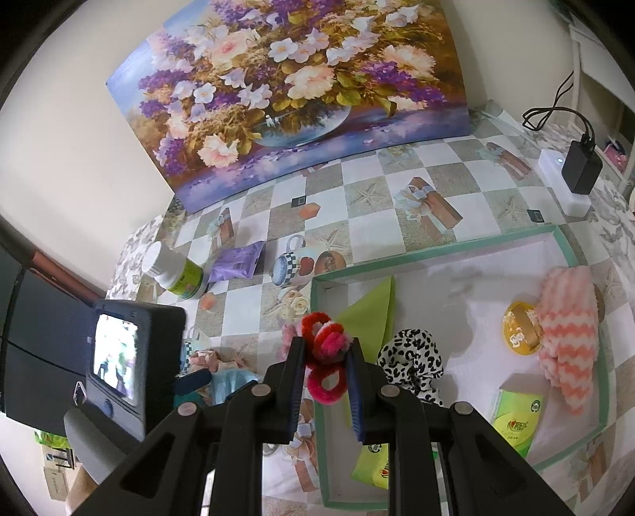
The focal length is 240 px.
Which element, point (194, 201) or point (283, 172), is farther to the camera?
point (194, 201)

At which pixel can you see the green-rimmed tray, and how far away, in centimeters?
(437, 252), 22.4 centimeters

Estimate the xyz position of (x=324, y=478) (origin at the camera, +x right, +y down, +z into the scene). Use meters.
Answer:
(0.003, 0.179, 0.167)

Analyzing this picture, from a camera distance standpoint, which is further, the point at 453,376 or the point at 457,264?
the point at 457,264

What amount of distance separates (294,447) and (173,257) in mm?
288

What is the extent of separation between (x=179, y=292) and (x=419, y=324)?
0.325 meters

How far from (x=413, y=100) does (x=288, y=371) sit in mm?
406

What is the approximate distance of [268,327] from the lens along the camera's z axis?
0.285 meters

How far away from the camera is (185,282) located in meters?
0.316

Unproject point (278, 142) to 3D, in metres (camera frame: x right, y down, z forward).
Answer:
(-0.074, -0.234, 0.365)

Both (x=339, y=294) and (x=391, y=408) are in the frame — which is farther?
(x=339, y=294)

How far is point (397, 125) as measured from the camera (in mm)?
325

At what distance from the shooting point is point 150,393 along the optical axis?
0.088 meters

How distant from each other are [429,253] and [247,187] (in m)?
0.363

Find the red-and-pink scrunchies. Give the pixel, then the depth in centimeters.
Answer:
(326, 341), 10.8 centimeters

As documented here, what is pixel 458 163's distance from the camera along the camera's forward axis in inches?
11.41

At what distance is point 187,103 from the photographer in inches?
11.60

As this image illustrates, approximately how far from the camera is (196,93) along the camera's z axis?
282mm

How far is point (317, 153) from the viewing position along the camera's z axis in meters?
0.379
